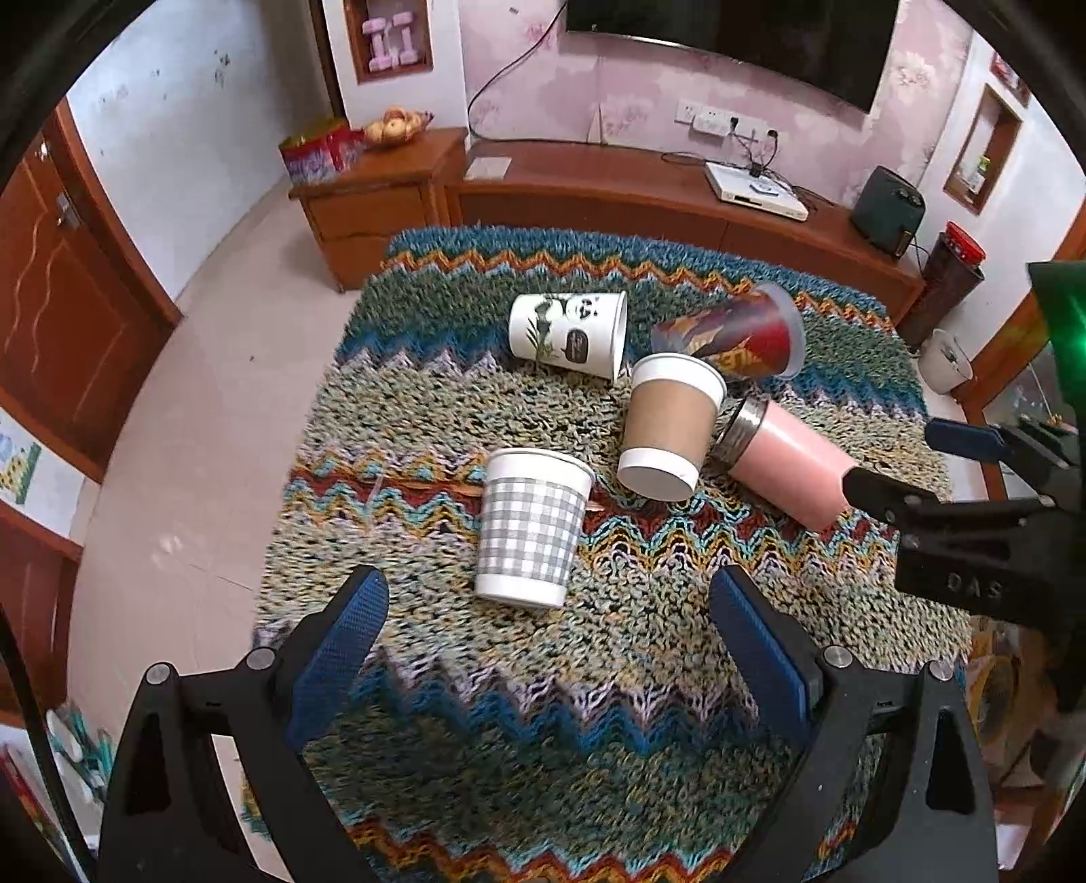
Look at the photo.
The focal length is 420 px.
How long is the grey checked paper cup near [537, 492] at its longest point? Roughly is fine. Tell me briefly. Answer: The actual length of the grey checked paper cup near [537, 492] is close to 9 cm.
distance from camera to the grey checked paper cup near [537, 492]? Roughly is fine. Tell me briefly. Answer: The grey checked paper cup near [537, 492] is at a depth of 23 cm.
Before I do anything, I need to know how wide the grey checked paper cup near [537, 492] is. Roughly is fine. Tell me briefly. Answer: The grey checked paper cup near [537, 492] measures 6 cm across.
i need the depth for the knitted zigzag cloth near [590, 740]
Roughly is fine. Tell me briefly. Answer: The distance from the camera to the knitted zigzag cloth near [590, 740] is 22 cm.
